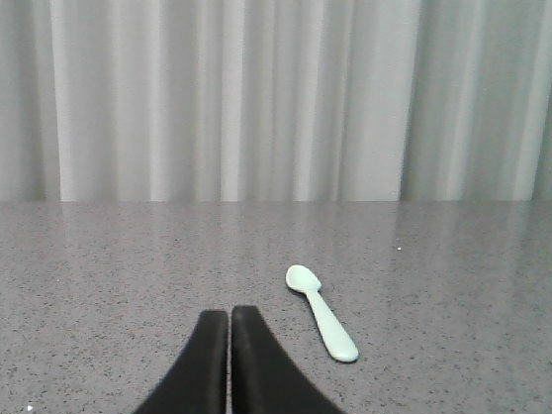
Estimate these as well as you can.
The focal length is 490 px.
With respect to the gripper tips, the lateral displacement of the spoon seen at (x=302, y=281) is 79 mm right.
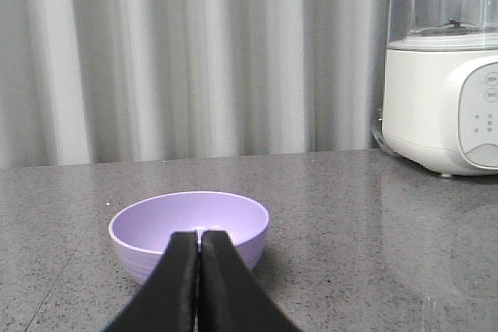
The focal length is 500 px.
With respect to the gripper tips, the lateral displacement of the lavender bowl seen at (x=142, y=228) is 52 mm left.
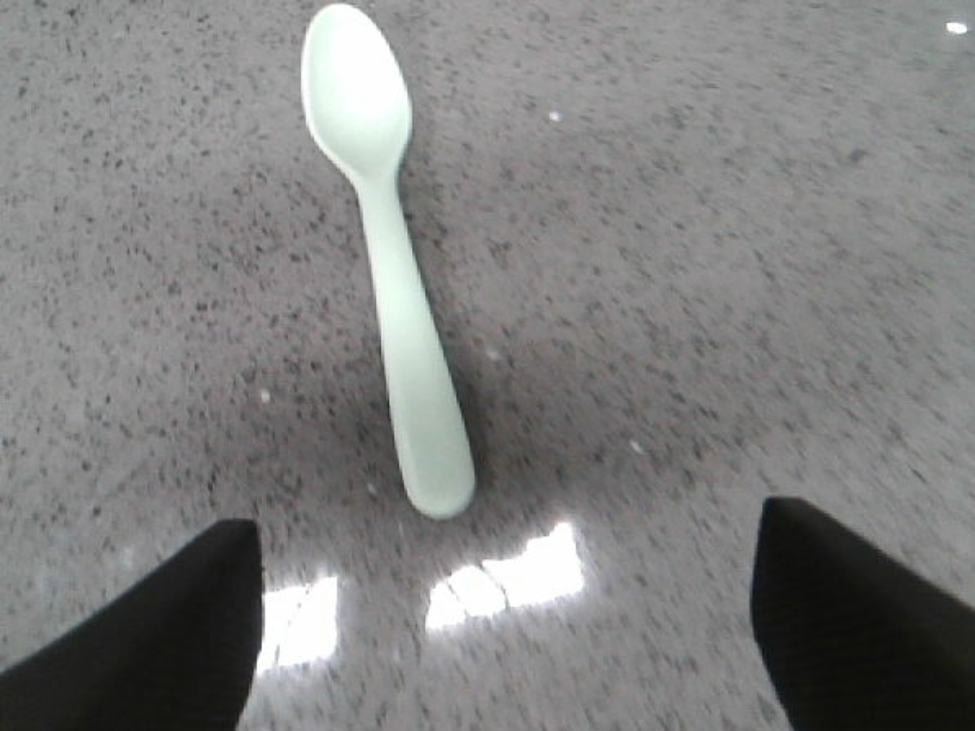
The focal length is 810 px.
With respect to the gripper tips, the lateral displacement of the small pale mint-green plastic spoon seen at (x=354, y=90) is 45 mm left.
